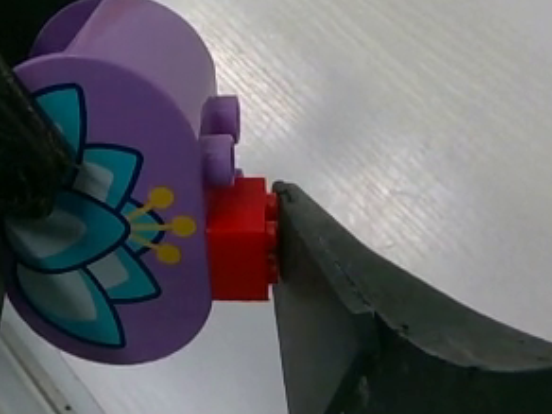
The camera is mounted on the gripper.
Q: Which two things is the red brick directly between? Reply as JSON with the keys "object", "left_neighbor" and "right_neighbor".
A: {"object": "red brick", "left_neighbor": "purple block", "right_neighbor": "dark gripper finger"}
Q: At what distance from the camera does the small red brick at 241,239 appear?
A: 0.125 metres
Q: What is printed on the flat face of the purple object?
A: A teal flower with yellow-tipped stamens
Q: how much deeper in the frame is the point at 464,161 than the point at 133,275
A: 0.199 metres
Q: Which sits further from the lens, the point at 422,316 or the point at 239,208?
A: the point at 239,208
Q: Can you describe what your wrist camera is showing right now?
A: A purple toy block with a printed flower on its face is in view, with a red toy brick attached to its studded side. Dark gripper fingers reach in from the left and right, with the tip of the right one against the red brick. A pale, lightly streaked surface fills the background.
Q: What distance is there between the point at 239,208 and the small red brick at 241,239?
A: 0.006 metres
